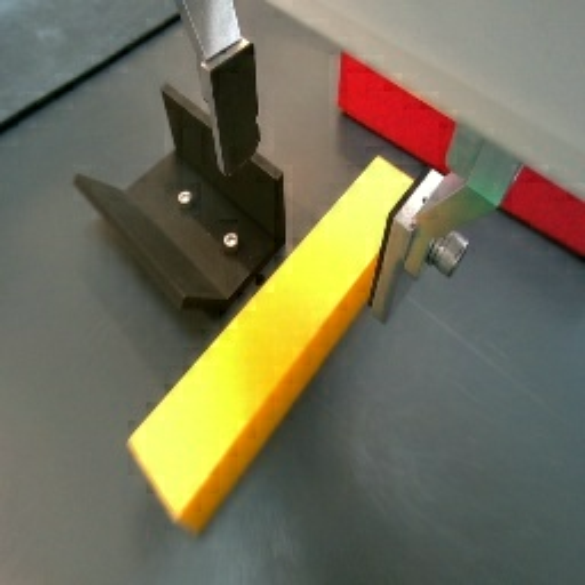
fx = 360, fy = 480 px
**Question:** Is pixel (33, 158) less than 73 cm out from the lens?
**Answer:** yes

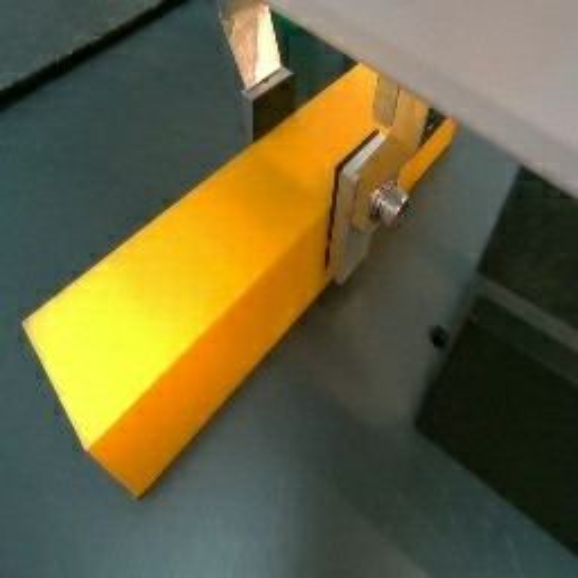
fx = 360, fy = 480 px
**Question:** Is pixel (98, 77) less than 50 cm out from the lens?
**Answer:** yes

